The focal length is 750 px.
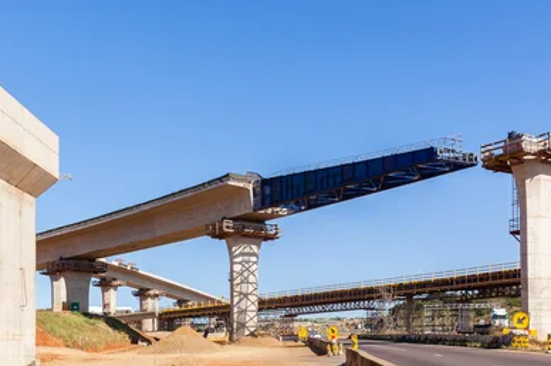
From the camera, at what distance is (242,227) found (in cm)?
6195

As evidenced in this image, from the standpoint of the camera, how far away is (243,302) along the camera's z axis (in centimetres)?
6454

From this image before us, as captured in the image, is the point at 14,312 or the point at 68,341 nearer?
the point at 14,312

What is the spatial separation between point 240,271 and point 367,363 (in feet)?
146

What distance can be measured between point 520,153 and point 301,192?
18.4m

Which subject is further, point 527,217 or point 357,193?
point 357,193

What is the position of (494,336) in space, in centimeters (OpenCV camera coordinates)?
(1247, 880, 4317)

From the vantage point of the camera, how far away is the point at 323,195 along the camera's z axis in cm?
5959

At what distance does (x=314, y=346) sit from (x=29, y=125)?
37564 millimetres

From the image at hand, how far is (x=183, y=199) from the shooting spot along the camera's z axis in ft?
207

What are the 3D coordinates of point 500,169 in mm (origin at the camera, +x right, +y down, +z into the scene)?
(14281, -829, 48705)

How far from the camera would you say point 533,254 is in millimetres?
45052

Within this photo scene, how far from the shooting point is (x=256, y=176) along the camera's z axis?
61053mm

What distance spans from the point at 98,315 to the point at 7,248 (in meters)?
57.2

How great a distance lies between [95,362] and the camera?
40.4 m

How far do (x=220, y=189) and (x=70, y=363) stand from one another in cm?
2501

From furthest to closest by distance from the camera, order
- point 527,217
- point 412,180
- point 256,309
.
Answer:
point 256,309, point 412,180, point 527,217

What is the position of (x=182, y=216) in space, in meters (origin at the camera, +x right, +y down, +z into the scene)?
(-8.30, 2.98, 66.07)

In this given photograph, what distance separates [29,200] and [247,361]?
2489cm

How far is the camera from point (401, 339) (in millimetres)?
67924

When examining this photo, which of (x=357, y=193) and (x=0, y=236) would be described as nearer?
(x=0, y=236)

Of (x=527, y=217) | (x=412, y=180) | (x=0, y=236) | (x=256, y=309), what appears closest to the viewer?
(x=0, y=236)

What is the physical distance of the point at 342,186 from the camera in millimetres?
56201
